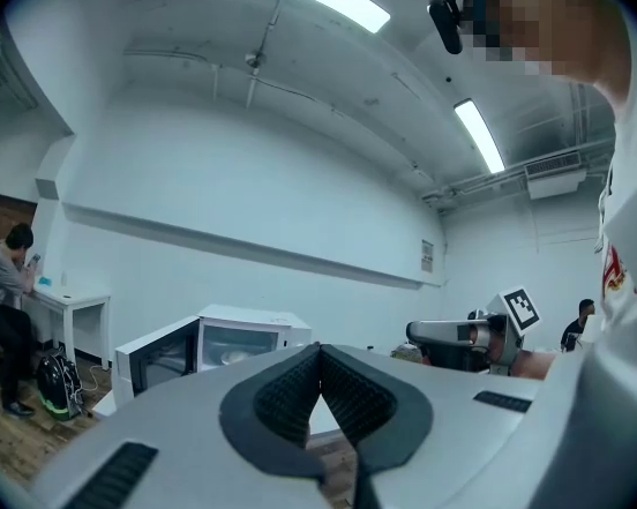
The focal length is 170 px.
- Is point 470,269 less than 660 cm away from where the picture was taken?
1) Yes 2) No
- 1
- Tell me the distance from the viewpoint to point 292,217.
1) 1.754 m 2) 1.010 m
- 1
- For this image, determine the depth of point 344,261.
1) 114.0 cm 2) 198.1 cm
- 2
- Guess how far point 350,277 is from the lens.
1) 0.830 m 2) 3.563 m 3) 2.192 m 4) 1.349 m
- 3
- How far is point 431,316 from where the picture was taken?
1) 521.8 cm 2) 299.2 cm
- 2
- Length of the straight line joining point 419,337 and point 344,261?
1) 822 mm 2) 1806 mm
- 2
